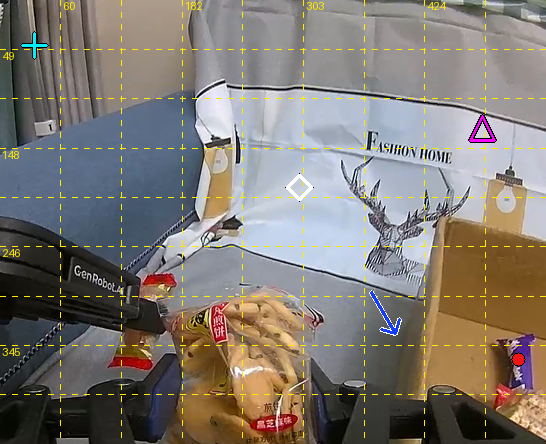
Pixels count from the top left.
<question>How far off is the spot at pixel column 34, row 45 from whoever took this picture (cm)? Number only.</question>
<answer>63.1</answer>
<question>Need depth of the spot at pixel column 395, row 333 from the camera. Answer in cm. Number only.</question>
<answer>38.3</answer>
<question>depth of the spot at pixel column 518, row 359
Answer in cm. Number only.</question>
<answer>27.2</answer>
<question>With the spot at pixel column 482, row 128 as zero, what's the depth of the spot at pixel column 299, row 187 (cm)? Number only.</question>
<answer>9.5</answer>
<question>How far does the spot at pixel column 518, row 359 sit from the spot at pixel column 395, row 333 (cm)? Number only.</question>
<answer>13.6</answer>
